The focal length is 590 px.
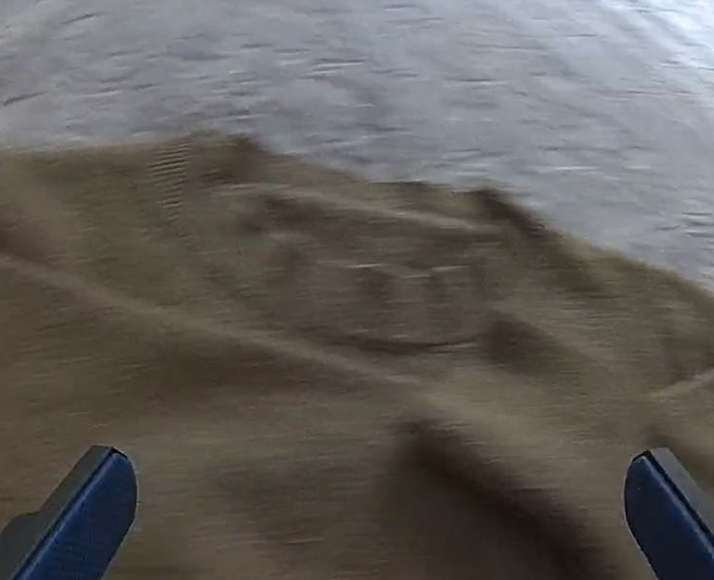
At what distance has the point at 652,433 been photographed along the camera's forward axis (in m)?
0.224

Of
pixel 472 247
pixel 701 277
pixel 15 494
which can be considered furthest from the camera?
pixel 701 277

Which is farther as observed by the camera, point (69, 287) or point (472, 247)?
point (472, 247)

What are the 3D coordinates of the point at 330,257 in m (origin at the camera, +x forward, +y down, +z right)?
(0.233, -0.013, -0.010)

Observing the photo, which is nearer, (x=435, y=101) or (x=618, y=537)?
(x=618, y=537)

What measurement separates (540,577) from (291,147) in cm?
20.6

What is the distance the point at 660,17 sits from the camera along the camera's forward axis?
0.486m

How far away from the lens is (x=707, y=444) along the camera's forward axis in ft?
0.740

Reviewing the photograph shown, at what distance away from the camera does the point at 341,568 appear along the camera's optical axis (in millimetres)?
173

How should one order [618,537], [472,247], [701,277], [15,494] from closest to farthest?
1. [15,494]
2. [618,537]
3. [472,247]
4. [701,277]

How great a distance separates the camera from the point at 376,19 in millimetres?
337

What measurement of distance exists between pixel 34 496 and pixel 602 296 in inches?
9.68

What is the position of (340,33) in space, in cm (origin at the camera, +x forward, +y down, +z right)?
(31.8, -14.7, -1.0)

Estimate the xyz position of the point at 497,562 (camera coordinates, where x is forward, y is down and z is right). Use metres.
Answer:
(0.183, 0.093, 0.047)

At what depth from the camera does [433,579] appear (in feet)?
0.582

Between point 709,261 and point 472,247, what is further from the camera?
point 709,261

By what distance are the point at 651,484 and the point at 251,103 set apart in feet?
0.794

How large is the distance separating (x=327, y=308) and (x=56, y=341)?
0.327 ft

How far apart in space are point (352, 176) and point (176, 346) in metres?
0.115

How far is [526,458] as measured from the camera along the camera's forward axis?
19.8cm

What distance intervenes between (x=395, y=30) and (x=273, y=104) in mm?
111

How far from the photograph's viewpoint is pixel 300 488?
18.4 cm

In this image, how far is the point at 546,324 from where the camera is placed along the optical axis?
0.806 feet
